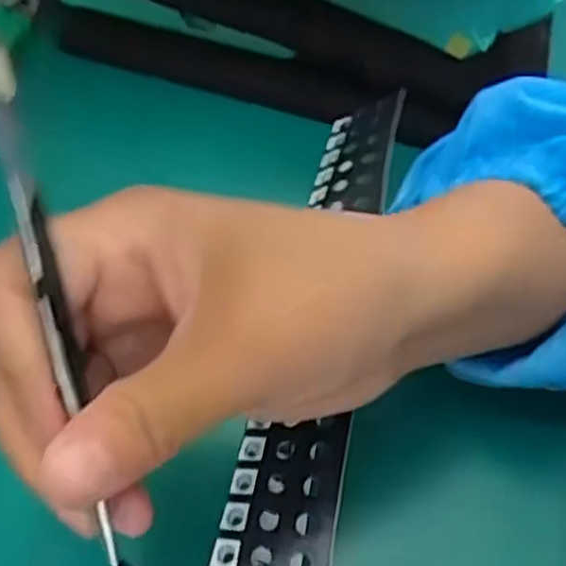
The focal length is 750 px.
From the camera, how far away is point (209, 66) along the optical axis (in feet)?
1.319

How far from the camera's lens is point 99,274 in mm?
179

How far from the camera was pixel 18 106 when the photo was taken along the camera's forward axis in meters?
0.426

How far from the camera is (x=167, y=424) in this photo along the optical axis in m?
0.166

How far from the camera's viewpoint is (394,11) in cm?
37.4

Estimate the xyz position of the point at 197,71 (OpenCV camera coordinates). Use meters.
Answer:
(-0.047, -0.114, 0.403)

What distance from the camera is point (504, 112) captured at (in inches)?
10.89

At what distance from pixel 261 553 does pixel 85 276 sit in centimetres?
9.9

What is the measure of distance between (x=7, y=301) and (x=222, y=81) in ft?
0.830

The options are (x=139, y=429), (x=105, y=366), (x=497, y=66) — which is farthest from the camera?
(x=497, y=66)

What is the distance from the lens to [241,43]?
0.393 meters

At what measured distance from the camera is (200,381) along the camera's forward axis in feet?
0.541

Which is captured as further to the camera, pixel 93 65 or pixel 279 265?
pixel 93 65

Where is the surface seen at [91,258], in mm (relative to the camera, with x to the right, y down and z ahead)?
(-46, -6, 176)

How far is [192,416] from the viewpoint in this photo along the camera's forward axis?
167 millimetres

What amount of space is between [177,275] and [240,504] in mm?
86

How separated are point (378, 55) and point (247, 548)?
0.863ft

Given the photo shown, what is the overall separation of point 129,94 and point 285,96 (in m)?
0.090

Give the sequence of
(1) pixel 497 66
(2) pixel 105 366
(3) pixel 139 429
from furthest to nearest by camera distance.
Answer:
(1) pixel 497 66 → (2) pixel 105 366 → (3) pixel 139 429

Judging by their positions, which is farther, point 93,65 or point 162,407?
point 93,65

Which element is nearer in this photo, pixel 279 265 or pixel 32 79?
pixel 279 265

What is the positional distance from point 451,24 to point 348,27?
0.055 meters

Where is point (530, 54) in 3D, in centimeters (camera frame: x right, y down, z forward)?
(12.4, -11.5, 38.2)
